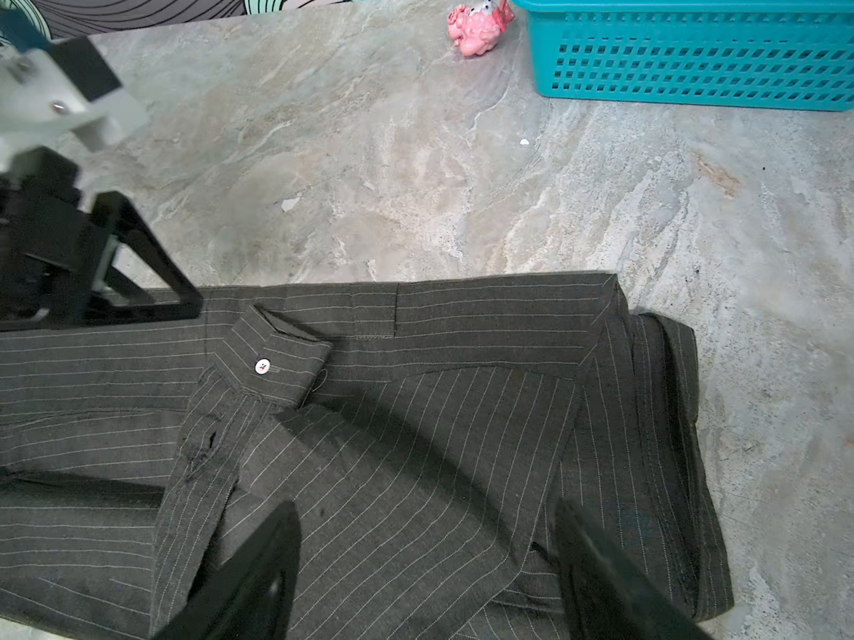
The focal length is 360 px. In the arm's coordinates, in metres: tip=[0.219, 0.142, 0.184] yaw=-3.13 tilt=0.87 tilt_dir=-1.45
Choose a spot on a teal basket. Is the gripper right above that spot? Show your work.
Teal basket: at (775, 54)
Spot straight below the gripper: (450, 494)
Offset right in the picture ≈ 0.268 m
Offset up in the picture ≈ 0.296 m
Picture right, in the arm's axes = (cos(yaw), sin(yaw)) = (cos(-3.13), sin(-3.13)) = (-1.000, -0.012)
Picture up, in the arm's axes = (-sin(yaw), cos(yaw)) = (0.012, -1.000)
Move = offset right × picture right + offset up × picture up = 0.268 × (-1.000, -0.012) + 0.296 × (0.012, -1.000) = (-0.264, -0.299) m
Target = tip + move = (0.219, 0.142) + (-0.264, -0.299) = (-0.045, -0.157) m
Distance to move = √((-0.264)² + (-0.299)²) = 0.399 m
Lined up (within 0.02 m)? 0.399 ≥ 0.02, so no
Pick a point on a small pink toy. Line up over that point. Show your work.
Small pink toy: at (480, 23)
Spot straight below the gripper: (450, 494)
Offset right in the picture ≈ 0.047 m
Offset up in the picture ≈ 0.420 m
Picture right, in the arm's axes = (cos(yaw), sin(yaw)) = (cos(-3.13), sin(-3.13)) = (-1.000, -0.012)
Picture up, in the arm's axes = (-sin(yaw), cos(yaw)) = (0.012, -1.000)
Move = offset right × picture right + offset up × picture up = 0.047 × (-1.000, -0.012) + 0.420 × (0.012, -1.000) = (-0.042, -0.421) m
Target = tip + move = (0.219, 0.142) + (-0.042, -0.421) = (0.177, -0.279) m
Distance to move = √((-0.042)² + (-0.421)²) = 0.423 m
Lined up before the move (within 0.02 m)? 0.423 ≥ 0.02, so no
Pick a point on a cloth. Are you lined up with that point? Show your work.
Cloth: at (99, 454)
Spot straight below the gripper: (450, 494)
Offset right in the picture ≈ -0.294 m
Offset up in the picture ≈ 0.027 m
Picture right, in the arm's axes = (cos(yaw), sin(yaw)) = (cos(-3.13), sin(-3.13)) = (-1.000, -0.012)
Picture up, in the arm's axes = (-sin(yaw), cos(yaw)) = (0.012, -1.000)
Move = offset right × picture right + offset up × picture up = -0.294 × (-1.000, -0.012) + 0.027 × (0.012, -1.000) = (0.294, -0.023) m
Target = tip + move = (0.219, 0.142) + (0.294, -0.023) = (0.513, 0.119) m
Distance to move = √(0.294² + (-0.023)²) = 0.295 m
Lined up (within 0.02 m)? 0.295 ≥ 0.02, so no
